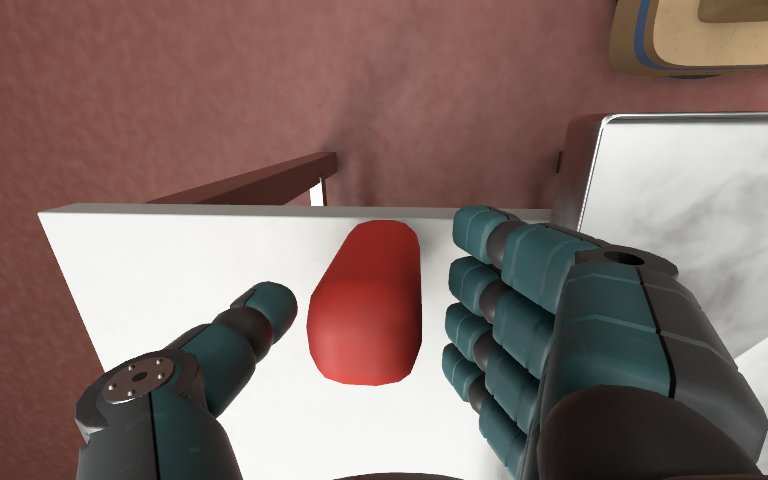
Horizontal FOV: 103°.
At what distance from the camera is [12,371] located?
1663mm

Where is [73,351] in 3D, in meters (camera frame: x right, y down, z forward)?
(-1.585, 0.569, 1.563)

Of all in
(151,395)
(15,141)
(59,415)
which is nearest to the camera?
(151,395)

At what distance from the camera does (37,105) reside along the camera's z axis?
3.698 feet

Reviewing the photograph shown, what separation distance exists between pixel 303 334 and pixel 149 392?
0.230 m

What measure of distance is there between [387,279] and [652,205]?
0.225m

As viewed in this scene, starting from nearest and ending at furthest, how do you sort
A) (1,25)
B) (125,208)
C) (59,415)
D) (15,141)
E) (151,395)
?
(151,395), (125,208), (1,25), (15,141), (59,415)

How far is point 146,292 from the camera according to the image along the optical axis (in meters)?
0.315

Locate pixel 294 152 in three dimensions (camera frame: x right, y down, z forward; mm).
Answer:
(-321, -313, 1097)

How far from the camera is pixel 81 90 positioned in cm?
109.2

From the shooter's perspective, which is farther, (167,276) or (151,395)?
(167,276)

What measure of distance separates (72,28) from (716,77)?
6.672 feet

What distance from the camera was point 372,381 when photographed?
14.7 centimetres

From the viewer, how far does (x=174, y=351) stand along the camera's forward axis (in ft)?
0.362

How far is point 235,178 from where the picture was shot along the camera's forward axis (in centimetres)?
56.3

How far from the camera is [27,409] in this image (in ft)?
5.799

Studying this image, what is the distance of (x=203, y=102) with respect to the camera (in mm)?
1066

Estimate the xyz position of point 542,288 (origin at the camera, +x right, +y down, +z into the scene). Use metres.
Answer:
(0.054, 0.017, 0.105)

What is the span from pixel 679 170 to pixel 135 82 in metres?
1.456

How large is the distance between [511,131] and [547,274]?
104.0 centimetres

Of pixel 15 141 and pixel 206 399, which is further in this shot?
pixel 15 141

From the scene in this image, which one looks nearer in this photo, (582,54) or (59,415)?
(582,54)

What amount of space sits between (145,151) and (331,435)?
1276 millimetres
